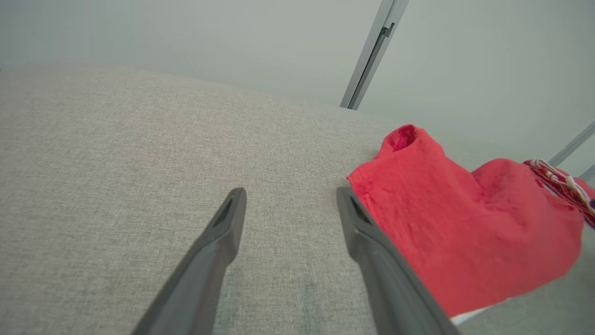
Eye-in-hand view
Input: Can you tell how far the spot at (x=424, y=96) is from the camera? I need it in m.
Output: 0.741
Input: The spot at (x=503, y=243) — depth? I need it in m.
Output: 0.161
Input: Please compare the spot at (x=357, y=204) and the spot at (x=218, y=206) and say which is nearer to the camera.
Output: spot at (x=357, y=204)
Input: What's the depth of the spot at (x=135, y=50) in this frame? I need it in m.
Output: 0.563
